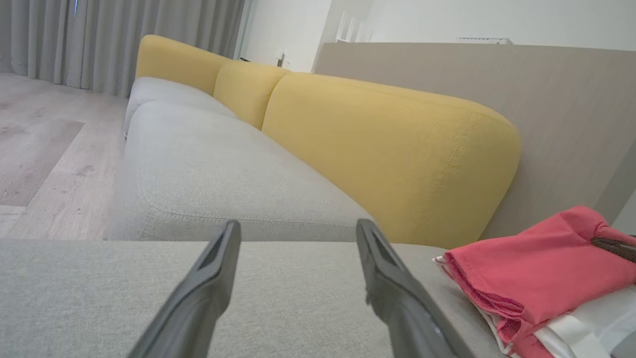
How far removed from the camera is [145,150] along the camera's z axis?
677mm

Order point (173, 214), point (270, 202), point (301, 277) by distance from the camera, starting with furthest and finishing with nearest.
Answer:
point (270, 202), point (173, 214), point (301, 277)

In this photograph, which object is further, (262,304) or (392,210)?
(392,210)

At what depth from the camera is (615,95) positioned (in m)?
0.700

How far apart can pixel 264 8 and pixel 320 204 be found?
8.597 feet

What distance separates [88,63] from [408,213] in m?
3.382

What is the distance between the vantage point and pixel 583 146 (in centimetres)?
73.3

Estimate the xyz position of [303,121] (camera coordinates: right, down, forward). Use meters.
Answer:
(-0.064, -0.236, 1.233)

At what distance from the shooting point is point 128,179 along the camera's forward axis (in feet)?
1.845

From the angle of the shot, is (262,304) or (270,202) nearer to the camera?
(262,304)

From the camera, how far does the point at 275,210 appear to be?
56.4 centimetres

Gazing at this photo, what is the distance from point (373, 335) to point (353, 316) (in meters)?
0.025

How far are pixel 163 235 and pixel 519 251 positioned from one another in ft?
1.612

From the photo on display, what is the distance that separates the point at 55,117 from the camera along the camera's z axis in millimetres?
1705

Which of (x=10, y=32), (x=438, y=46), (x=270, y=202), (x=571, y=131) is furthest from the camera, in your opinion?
(x=10, y=32)

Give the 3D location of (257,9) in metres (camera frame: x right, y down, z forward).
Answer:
(-0.579, -1.602, 2.864)

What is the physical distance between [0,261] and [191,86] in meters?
2.536

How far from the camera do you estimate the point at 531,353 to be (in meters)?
0.291

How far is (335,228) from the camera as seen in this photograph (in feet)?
2.043

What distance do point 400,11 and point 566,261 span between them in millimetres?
1699

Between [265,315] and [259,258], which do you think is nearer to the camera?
[265,315]

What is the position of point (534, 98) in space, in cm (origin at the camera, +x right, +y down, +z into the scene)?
(58.7, -21.7, 84.3)

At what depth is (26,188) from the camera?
0.908 meters
